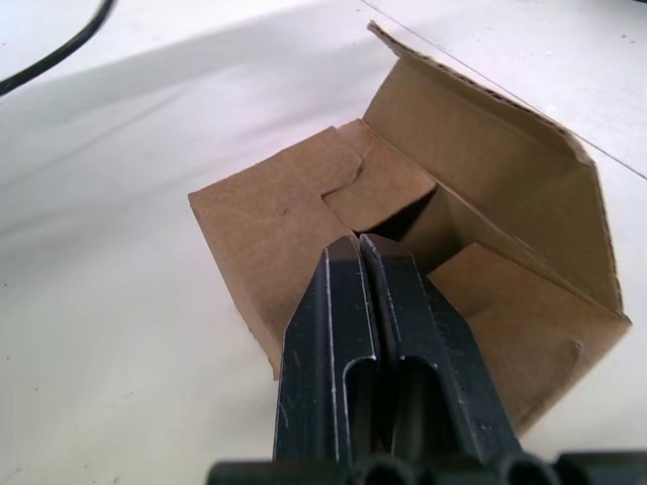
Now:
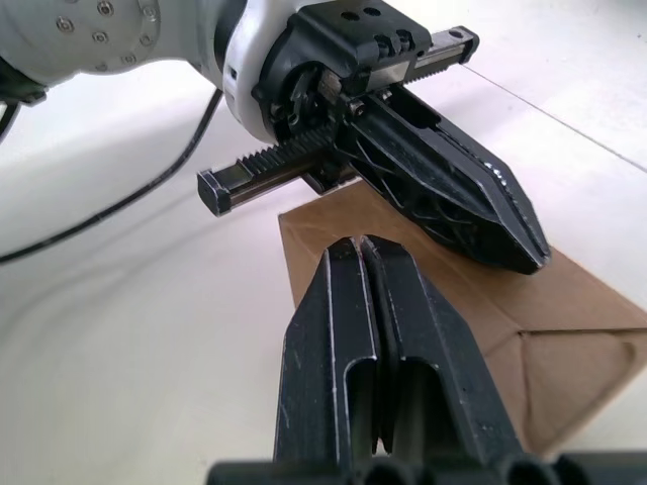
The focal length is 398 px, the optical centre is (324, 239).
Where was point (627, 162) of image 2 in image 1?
[612, 159]
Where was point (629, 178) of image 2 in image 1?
[614, 175]
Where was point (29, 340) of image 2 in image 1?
out of view
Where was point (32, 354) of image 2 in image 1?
out of view
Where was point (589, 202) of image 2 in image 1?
hidden
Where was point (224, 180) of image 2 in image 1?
moved
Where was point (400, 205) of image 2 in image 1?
moved
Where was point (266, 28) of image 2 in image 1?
out of view
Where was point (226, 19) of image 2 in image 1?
out of view
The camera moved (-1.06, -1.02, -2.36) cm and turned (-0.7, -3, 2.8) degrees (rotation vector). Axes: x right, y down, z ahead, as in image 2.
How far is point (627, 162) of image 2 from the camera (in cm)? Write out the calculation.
Match in image 1: (612, 159)
Lens distortion: small
Without the rotation = (612, 159) rotated by (0.7, 3, -2.8) degrees = (641, 135)
Disparity in y = 135 - 162 = -27 px
Pixels from centre = 135 - 239 = -104 px
Depth = (focal length * move down - pixels from centre * move ahead) / disparity = (398 * (-1.02) - (-104) * (-2.36)) / (-27) = (-405.96 - 245.44) / (-27) = -651.4 / (-27) = 24.1 cm
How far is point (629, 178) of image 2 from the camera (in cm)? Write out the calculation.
Match in image 1: (614, 175)
Lens distortion: small
Without the rotation = (614, 175) rotated by (0.7, 3, -2.8) degrees = (644, 152)
Disparity in y = 152 - 178 = -26 px
Pixels from centre = 152 - 239 = -87 px
Depth = (focal length * move down - pixels from centre * move ahead) / disparity = (398 * (-1.02) - (-87) * (-2.36)) / (-26) = (-405.96 - 205.32) / (-26) = -611.28 / (-26) = 23.5 cm
